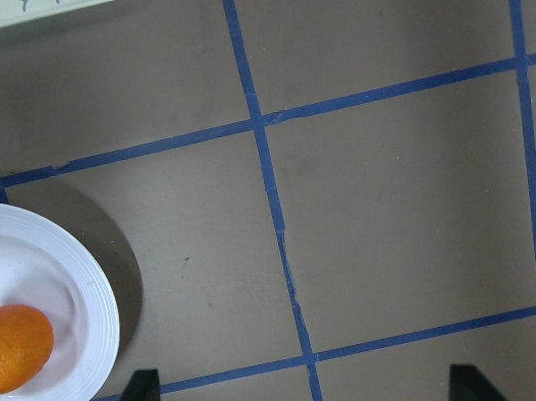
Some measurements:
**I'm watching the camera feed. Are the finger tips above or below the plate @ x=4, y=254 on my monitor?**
below

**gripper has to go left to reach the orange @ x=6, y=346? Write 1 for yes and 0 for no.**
1

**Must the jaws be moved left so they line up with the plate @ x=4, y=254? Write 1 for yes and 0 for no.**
1

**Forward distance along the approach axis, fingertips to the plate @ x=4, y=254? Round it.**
approximately 28 cm

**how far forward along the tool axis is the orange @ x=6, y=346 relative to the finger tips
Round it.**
approximately 23 cm

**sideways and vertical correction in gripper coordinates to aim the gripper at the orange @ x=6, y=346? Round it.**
23 cm left and 9 cm down

